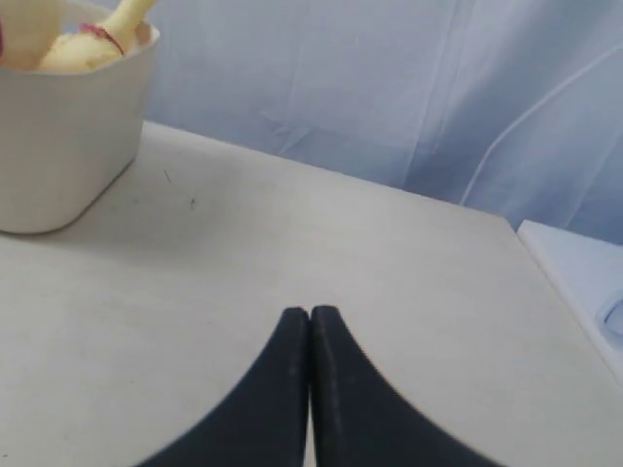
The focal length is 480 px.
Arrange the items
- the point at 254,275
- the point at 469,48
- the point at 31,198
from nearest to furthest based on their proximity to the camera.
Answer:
the point at 31,198, the point at 254,275, the point at 469,48

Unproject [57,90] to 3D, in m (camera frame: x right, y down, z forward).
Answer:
(-0.178, -0.087, 0.343)

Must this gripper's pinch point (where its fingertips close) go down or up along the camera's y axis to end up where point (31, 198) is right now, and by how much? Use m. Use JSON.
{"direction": "up", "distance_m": 0.043}

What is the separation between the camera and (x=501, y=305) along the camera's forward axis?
0.511 m

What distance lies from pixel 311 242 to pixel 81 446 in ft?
0.958

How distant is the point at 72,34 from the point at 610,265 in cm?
70.7

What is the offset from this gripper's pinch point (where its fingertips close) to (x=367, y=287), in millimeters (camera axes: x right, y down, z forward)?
(57, 41, 353)

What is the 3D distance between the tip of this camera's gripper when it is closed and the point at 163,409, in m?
0.226

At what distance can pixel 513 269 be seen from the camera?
0.587m

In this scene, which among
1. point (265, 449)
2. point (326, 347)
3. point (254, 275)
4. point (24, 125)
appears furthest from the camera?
point (254, 275)

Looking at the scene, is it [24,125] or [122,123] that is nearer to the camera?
[24,125]

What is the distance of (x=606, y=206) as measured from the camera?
30.76 inches

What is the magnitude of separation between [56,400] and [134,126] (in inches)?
11.93

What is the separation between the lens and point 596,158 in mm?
744

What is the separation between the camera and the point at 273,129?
769 mm

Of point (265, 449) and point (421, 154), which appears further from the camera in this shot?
point (421, 154)

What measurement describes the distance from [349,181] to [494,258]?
0.700ft

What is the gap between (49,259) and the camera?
387 mm

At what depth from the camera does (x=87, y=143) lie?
395mm

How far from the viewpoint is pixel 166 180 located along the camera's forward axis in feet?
1.776

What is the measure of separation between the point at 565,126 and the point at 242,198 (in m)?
0.503

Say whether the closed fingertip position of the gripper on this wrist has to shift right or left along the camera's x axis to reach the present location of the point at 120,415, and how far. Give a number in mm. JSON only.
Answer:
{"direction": "left", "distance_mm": 114}

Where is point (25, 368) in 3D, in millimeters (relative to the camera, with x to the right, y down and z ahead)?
(-177, 97, 302)

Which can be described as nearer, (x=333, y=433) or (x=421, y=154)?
(x=333, y=433)

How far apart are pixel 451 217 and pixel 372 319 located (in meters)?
0.287

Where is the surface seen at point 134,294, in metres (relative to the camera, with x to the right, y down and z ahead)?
(-0.138, 0.064, 0.381)

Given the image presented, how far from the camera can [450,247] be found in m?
0.591
